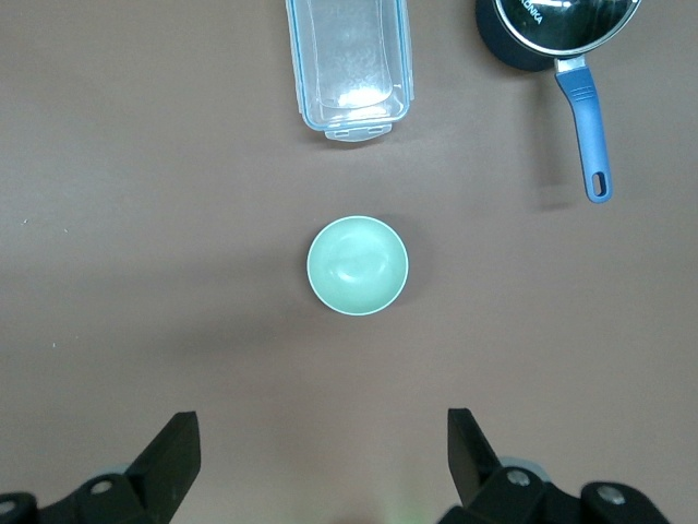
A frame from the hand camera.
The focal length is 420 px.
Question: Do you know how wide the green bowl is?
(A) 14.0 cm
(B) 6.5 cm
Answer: A

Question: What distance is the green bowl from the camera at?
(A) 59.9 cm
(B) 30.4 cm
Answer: A

